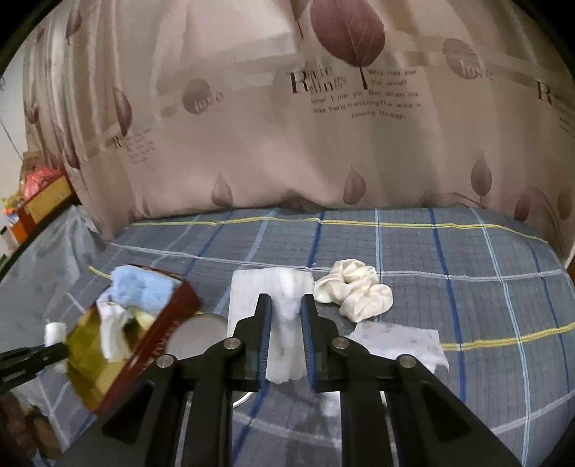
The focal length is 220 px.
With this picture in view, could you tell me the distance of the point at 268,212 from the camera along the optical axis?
1.446 ft

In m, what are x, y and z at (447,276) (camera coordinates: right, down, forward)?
(0.223, 0.046, 0.247)

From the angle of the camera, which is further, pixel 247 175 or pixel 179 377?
pixel 247 175

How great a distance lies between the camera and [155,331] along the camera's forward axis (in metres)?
0.215

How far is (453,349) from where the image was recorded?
0.554 feet

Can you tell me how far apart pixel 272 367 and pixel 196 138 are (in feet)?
1.461

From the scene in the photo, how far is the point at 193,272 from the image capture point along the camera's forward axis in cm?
35.8

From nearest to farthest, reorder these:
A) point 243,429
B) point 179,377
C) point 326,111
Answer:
point 179,377 < point 243,429 < point 326,111

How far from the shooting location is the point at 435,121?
24.0 centimetres

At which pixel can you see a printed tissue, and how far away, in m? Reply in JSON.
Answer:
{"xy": [399, 341], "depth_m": 0.165}

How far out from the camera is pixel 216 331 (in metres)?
0.209

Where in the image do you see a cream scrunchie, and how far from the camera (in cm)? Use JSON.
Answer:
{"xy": [354, 287], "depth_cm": 23.3}

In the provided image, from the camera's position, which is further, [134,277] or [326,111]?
[326,111]

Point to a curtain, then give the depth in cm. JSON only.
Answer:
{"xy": [288, 125], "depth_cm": 34.1}

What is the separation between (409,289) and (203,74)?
0.499 m

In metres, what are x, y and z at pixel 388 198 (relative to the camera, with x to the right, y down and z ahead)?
(0.187, -0.084, 0.371)

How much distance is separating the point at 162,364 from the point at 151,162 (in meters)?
0.543

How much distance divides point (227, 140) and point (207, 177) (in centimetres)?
10.0

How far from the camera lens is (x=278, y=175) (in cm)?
40.2

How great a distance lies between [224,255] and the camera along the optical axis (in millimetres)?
376
